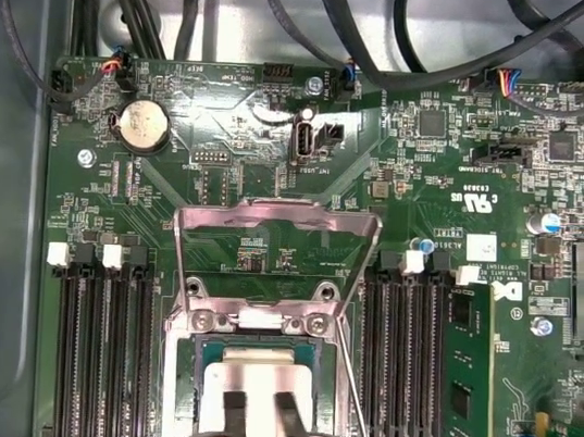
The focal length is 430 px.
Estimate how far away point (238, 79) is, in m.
0.18
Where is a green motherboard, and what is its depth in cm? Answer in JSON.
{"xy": [221, 195], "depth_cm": 18.1}
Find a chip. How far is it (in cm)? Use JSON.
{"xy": [561, 140], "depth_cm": 18.6}
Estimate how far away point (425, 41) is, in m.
0.20
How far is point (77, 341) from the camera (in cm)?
17.4
